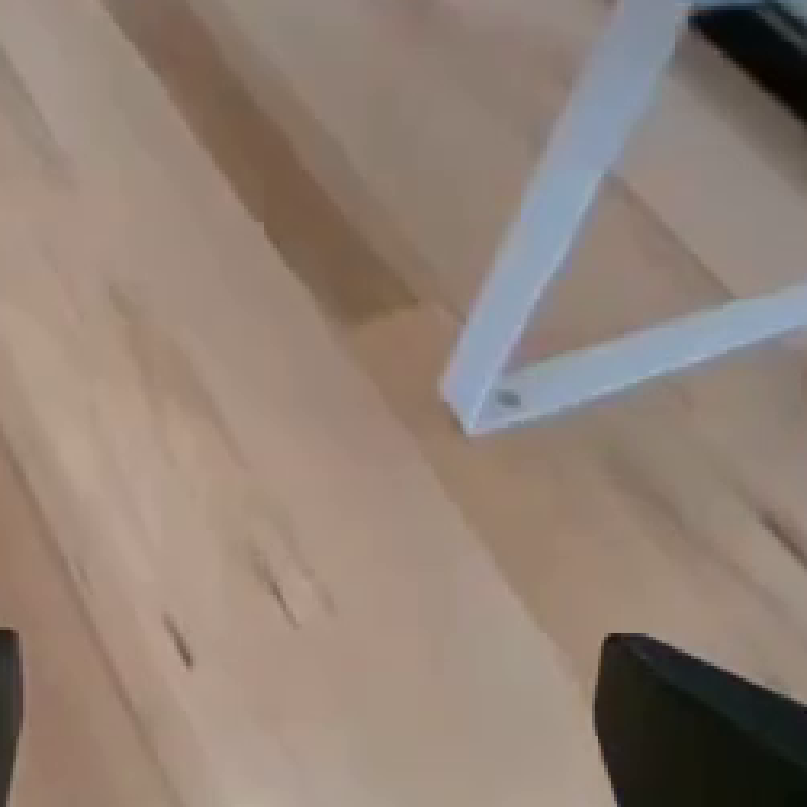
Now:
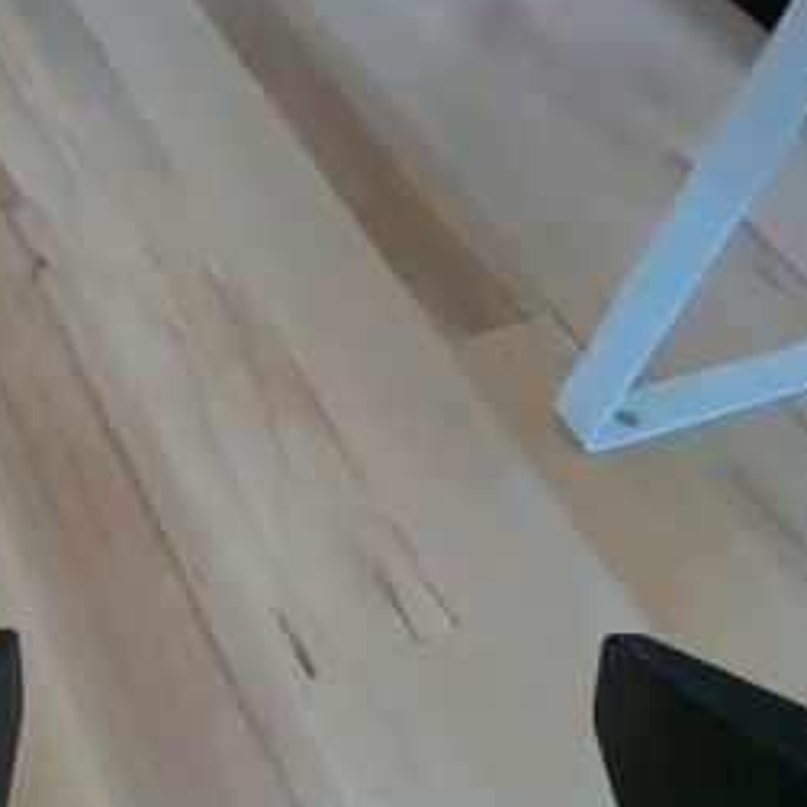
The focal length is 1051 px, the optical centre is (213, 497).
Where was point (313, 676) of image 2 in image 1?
[191, 666]
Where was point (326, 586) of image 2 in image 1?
[208, 577]
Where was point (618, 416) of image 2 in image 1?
[498, 397]
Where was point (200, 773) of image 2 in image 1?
[79, 764]
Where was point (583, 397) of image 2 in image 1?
[464, 379]
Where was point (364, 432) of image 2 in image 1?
[251, 424]
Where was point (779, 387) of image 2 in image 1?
[662, 366]
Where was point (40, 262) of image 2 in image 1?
out of view
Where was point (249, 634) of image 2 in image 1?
[130, 627]
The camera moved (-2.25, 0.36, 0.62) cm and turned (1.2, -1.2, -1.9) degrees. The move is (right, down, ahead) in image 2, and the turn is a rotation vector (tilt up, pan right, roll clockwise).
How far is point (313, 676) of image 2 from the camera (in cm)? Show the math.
Match in image 1: (191, 666)
Lens distortion: small
Corrected for the turn = (191, 666) rotated by (-1.2, 1.2, 1.9) degrees = (207, 688)
Parallax in x = 207 - 313 = -106 px
Pixels from centre = 207 - 213 = -6 px
Depth = (focal length * move right - pixels from centre * move ahead) / parallax = (1051 * (-2.25) - (-6) * 0.62) / (-106) = (-2364.75 - (-3.72)) / (-106) = -2361.03 / (-106) = 22.3 cm
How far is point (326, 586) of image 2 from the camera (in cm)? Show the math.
Match in image 1: (208, 577)
Lens distortion: small
Corrected for the turn = (208, 577) rotated by (-1.2, 1.2, 1.9) degrees = (227, 599)
Parallax in x = 227 - 326 = -99 px
Pixels from centre = 227 - 213 = 14 px
Depth = (focal length * move right - pixels from centre * move ahead) / parallax = (1051 * (-2.25) - 14 * 0.62) / (-99) = (-2364.75 - 8.68) / (-99) = -2373.43 / (-99) = 24.0 cm
